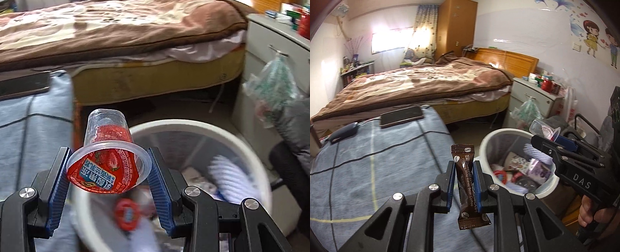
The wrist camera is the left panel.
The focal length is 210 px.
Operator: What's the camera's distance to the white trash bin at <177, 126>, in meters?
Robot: About 0.325 m.
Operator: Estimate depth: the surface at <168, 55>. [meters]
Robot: Maybe 0.788 m.
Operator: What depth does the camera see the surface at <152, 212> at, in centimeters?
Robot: Around 31.4 cm.
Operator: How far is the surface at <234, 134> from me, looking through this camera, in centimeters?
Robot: Roughly 102.9 cm from the viewpoint.
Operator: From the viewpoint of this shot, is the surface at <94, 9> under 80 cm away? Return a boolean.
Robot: False
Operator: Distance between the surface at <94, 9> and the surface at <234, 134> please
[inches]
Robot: I'd say 51.4 in.
